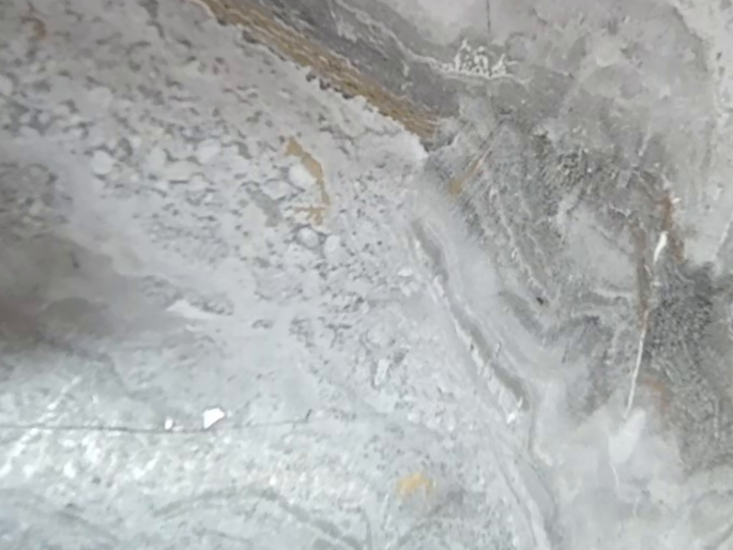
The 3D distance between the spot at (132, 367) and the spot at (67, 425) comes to 0.013 metres.
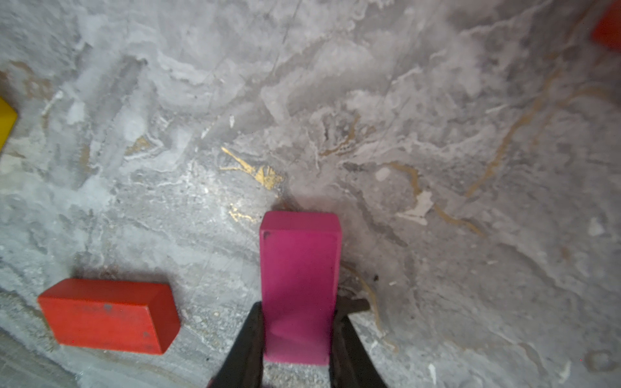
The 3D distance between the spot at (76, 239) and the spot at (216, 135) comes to 0.092 metres.
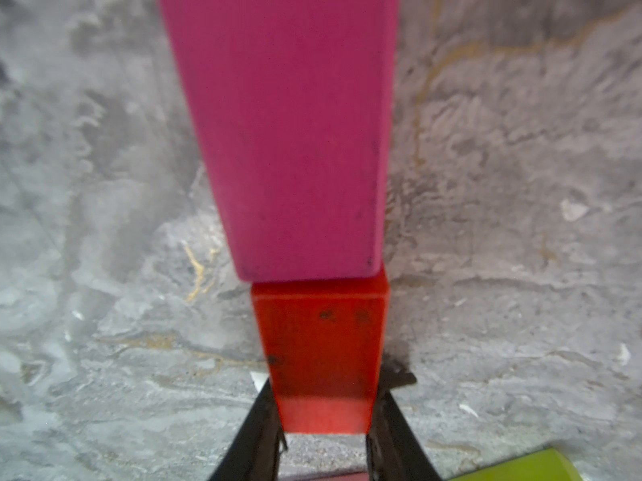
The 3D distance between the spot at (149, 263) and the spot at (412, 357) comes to 0.083 metres.
